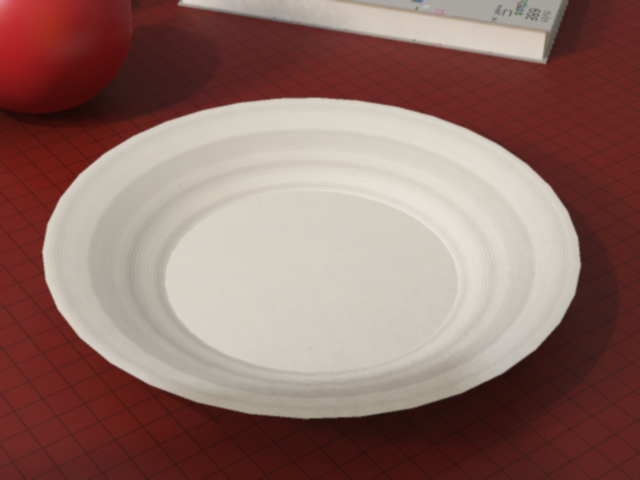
What's the distance to the surface at [494, 100] from the camera position? Roughly is fine. Reply in plain English. Answer: From the lens, the surface at [494, 100] is about 51 centimeters away.
What's the distance to the plate at [311, 258] from the camera position? Roughly is fine. Reply in plain English. Answer: From the lens, the plate at [311, 258] is about 42 centimeters away.
What's the distance to the surface at [251, 16] from the camera position? Roughly is fine. Reply in plain English. Answer: From the lens, the surface at [251, 16] is about 57 centimeters away.
What's the distance to the surface at [327, 321] from the camera position? Roughly is fine. Reply in plain English. Answer: From the lens, the surface at [327, 321] is about 39 centimeters away.
What's the distance to the surface at [404, 383] from the camera position? Roughly is fine. Reply in plain English. Answer: From the lens, the surface at [404, 383] is about 36 centimeters away.
